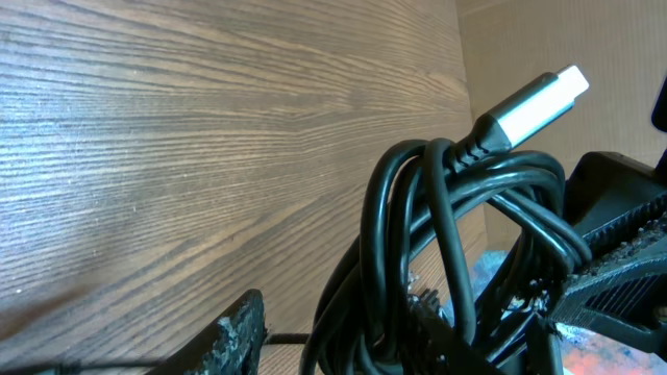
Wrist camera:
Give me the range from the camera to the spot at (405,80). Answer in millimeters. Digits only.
561
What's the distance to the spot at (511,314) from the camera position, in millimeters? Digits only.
132
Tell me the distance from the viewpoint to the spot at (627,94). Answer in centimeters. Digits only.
66.8
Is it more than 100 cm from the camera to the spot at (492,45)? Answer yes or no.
no
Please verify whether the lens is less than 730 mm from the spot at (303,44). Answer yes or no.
yes
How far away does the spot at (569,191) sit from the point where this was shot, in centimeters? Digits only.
17.6
